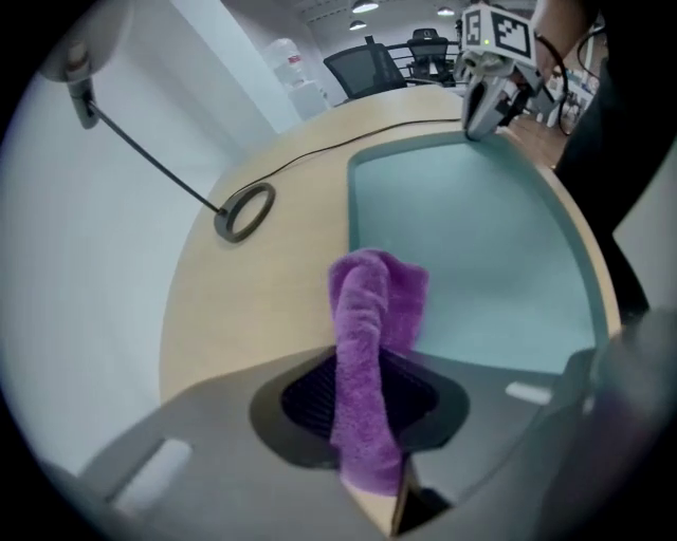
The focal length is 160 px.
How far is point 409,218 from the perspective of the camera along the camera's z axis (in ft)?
0.498

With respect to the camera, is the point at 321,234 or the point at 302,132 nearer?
the point at 321,234

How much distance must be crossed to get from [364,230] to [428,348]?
0.125m

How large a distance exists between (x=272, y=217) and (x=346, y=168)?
140 millimetres

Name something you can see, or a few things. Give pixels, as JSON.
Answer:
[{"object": "purple cloth", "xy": [376, 306]}]

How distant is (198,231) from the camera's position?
0.346 m

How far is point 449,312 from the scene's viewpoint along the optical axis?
0.110m

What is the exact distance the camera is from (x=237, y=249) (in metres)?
0.237

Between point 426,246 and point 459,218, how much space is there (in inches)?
1.93

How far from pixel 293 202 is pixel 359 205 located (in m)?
0.112

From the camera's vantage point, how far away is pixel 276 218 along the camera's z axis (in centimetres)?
23.0

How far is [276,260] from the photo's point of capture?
0.194 meters

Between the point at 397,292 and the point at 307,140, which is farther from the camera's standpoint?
the point at 307,140

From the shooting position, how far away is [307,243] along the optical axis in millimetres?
186

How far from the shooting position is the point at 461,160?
0.157 m

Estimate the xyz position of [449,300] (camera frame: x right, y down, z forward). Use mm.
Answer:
(85, 26, 113)

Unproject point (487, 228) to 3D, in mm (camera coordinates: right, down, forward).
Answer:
(138, -38, 119)

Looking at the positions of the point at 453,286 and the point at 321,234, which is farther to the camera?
the point at 321,234
